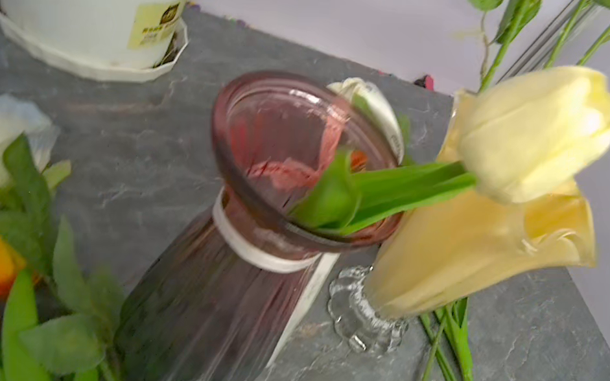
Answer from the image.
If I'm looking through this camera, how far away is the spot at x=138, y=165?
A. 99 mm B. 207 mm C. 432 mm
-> C.
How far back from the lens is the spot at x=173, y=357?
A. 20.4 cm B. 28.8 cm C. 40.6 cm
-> B.
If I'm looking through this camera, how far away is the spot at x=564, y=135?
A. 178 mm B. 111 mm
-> B.
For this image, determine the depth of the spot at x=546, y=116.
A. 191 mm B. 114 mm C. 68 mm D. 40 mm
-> B.
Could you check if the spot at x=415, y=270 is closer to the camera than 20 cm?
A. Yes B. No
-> B.
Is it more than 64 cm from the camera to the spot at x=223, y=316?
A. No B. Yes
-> A.
